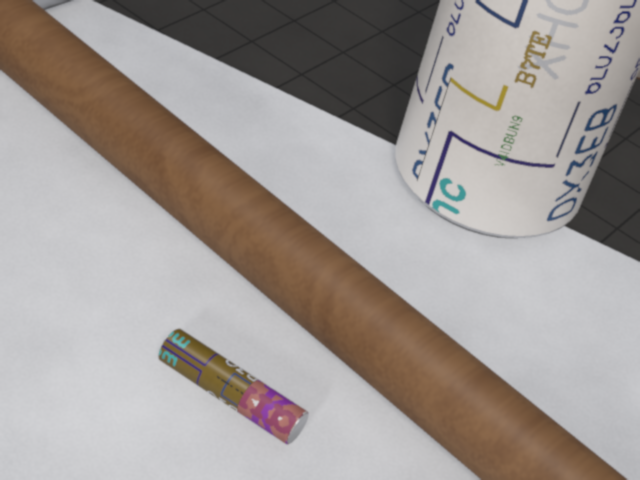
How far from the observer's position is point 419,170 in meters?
0.450

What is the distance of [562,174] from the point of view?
43.5 cm

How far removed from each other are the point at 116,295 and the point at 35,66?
3.47 inches

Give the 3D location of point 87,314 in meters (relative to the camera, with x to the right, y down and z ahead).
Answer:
(-0.066, 0.021, 0.391)

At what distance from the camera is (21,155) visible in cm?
43.6

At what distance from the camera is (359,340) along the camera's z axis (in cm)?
37.9

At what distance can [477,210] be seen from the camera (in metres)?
0.443

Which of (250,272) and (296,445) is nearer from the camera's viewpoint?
(296,445)

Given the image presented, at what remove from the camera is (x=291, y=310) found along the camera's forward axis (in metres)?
0.394

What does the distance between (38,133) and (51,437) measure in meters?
0.126

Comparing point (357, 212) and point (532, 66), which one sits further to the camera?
point (357, 212)

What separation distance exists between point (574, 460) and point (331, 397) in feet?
0.235

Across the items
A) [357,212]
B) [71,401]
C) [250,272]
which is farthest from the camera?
[357,212]

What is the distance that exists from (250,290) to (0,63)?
0.118m

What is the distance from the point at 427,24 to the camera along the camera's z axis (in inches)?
21.58

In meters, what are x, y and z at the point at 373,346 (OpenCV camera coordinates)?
(0.015, 0.029, 0.377)

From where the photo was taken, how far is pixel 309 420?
37.9 centimetres

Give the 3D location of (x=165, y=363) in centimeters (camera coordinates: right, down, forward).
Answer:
(-4.2, 3.4, 37.9)

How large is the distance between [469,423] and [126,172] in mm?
136

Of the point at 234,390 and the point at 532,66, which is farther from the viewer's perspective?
the point at 532,66

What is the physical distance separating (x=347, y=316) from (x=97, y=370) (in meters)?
0.070

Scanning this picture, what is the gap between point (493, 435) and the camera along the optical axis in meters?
0.359

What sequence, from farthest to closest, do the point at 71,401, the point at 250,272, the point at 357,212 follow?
1. the point at 357,212
2. the point at 250,272
3. the point at 71,401
